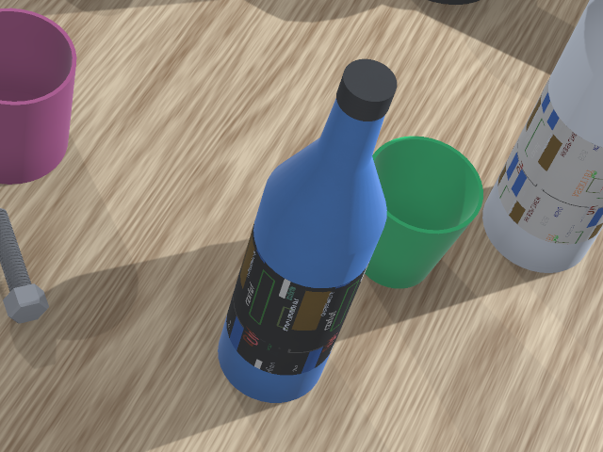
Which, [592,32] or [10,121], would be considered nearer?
[592,32]

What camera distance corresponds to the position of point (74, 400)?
965 mm

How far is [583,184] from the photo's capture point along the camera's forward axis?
3.319 feet

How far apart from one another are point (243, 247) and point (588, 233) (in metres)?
0.256

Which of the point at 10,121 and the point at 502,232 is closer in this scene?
the point at 10,121

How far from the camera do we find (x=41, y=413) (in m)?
0.955

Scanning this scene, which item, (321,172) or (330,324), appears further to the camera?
(330,324)

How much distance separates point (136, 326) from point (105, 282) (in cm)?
4.1

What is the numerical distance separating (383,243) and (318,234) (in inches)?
7.43

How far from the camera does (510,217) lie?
107.7cm

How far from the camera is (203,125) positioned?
1.121 metres

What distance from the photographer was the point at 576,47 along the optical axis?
0.953m

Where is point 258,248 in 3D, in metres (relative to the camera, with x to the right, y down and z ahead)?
(-0.026, 0.014, 0.879)

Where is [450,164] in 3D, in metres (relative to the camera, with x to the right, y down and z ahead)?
(0.108, -0.045, 1.041)

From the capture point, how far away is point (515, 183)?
1.057m

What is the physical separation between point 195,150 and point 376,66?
0.349 m

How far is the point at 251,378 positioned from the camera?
97.3 cm
